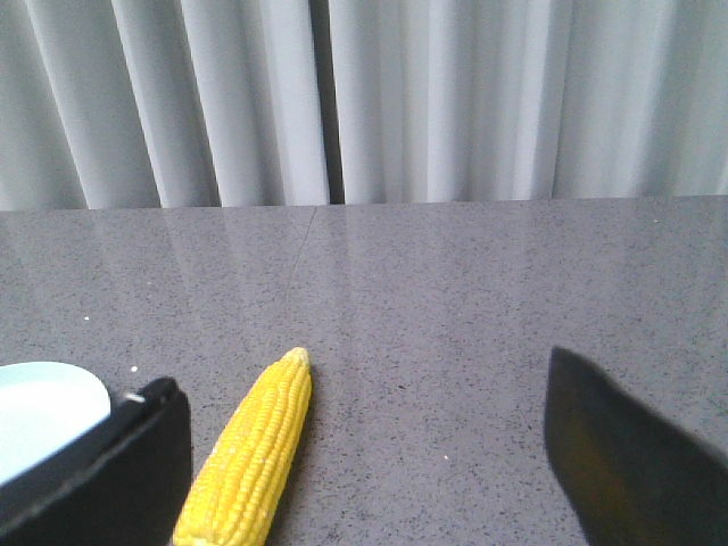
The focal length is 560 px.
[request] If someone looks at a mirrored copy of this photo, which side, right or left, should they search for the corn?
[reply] right
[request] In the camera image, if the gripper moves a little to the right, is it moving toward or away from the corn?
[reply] away from
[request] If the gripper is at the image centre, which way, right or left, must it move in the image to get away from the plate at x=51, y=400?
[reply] right
